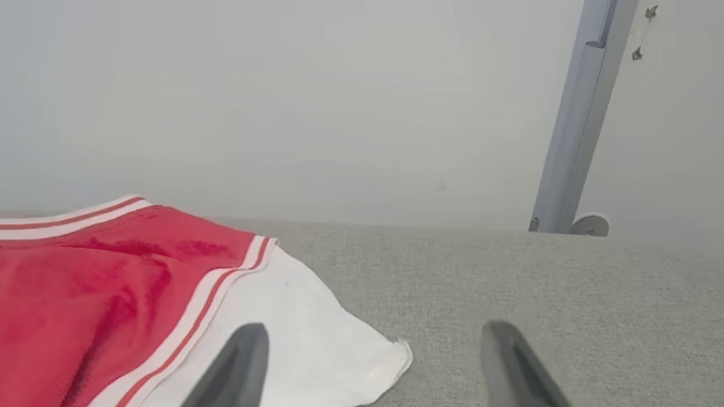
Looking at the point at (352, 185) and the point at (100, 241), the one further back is the point at (352, 185).
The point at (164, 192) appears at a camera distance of 21.1 inches.
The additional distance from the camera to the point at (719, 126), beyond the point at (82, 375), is 11.4 inches.
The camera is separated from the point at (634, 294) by 12.5 inches.
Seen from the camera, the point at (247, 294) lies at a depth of 11.4 inches.
